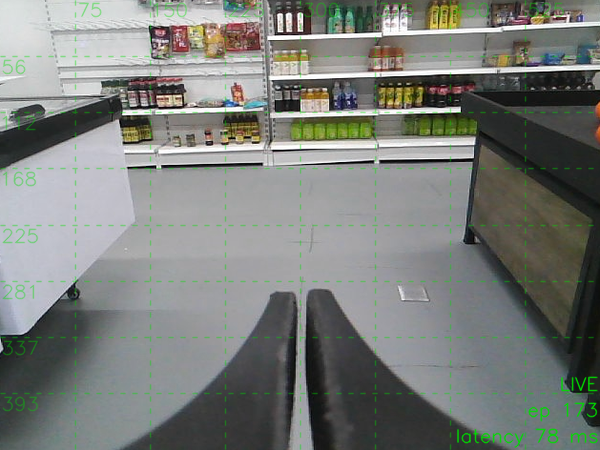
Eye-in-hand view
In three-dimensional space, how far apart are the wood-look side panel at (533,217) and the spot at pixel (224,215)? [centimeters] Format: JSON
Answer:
{"result_cm": 177}
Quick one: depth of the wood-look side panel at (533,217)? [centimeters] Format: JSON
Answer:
{"result_cm": 163}
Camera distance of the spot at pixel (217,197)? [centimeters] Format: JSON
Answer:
{"result_cm": 320}
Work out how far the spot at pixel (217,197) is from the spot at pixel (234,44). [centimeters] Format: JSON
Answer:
{"result_cm": 151}
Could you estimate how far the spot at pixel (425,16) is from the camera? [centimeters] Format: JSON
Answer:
{"result_cm": 376}
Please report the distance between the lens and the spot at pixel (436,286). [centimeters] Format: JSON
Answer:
{"result_cm": 203}
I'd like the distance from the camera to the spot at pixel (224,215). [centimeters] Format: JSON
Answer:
{"result_cm": 287}
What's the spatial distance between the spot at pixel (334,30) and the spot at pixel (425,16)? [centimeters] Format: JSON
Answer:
{"result_cm": 77}
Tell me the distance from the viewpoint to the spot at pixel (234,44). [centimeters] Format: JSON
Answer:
{"result_cm": 391}
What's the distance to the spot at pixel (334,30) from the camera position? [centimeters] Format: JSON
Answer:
{"result_cm": 365}
